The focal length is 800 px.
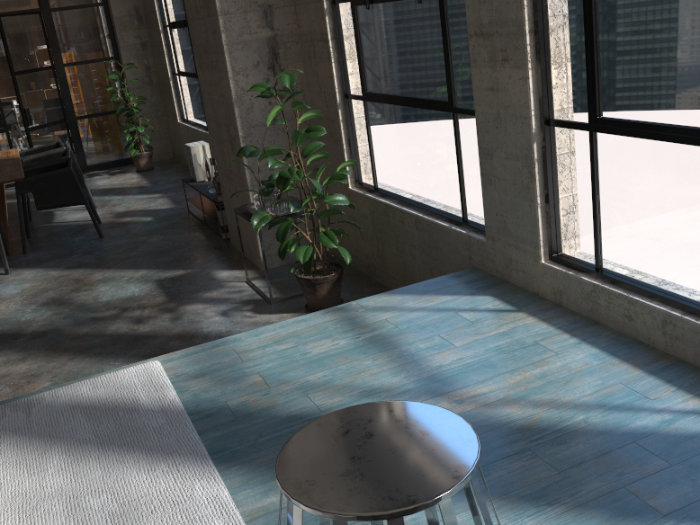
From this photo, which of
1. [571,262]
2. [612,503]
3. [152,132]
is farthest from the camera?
[152,132]

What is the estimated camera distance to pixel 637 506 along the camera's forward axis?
220 cm

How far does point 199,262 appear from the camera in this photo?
21.7 feet

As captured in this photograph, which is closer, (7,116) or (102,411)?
(102,411)

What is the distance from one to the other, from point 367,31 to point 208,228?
327 centimetres

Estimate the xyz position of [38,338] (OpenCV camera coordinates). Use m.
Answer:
(-2.09, 0.51, 5.40)

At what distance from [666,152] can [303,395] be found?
1.62m

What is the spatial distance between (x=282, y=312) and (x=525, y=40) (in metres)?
2.57

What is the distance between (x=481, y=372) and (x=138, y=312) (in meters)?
3.24

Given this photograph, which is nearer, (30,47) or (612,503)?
(612,503)

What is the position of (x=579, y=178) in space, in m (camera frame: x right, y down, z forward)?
(0.97, -0.36, 3.35)

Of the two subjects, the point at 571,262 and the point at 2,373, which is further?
the point at 2,373

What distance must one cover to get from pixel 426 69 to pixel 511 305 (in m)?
1.46

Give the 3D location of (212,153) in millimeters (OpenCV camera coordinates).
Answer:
(-1620, -1292, 9423)

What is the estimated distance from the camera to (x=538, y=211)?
141 inches

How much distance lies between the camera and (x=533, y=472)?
241 centimetres

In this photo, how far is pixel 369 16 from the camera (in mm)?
4830

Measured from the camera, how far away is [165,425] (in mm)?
3001

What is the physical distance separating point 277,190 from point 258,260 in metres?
0.87

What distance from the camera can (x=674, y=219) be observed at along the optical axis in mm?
2910

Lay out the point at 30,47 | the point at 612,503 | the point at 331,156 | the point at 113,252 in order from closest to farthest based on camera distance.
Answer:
the point at 612,503 < the point at 331,156 < the point at 113,252 < the point at 30,47

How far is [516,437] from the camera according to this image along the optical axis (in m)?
2.61

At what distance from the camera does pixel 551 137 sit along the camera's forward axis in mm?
3465
